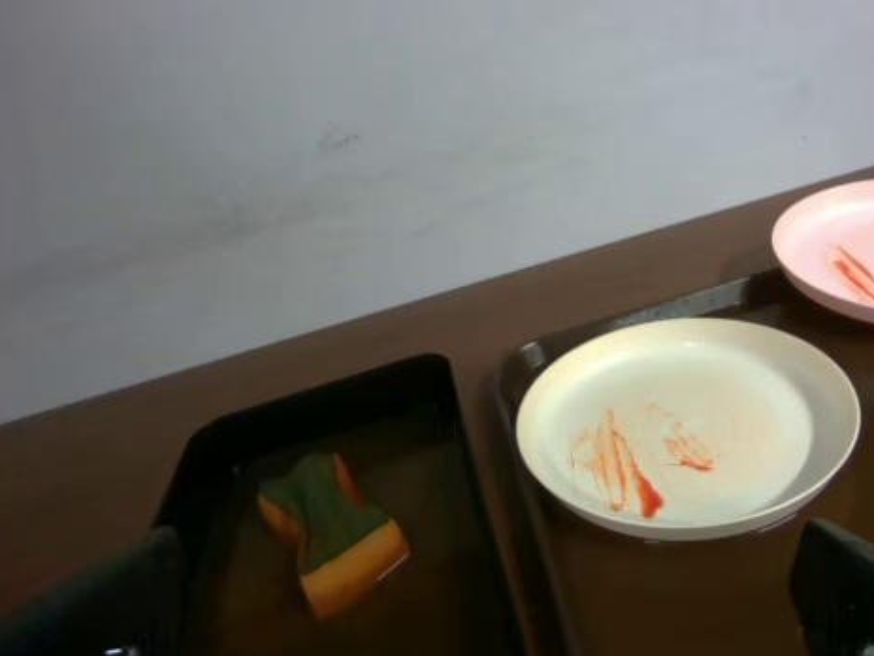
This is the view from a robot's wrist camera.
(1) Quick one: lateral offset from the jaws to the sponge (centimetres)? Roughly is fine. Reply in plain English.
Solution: Should be 9 cm to the left.
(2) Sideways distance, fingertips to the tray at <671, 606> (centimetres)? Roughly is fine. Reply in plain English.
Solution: 8 cm to the right to line up with the tray at <671, 606>.
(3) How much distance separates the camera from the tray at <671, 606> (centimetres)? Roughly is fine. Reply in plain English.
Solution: Maybe 26 cm.
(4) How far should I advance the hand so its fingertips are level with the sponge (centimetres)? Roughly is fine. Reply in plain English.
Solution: 18 cm more.
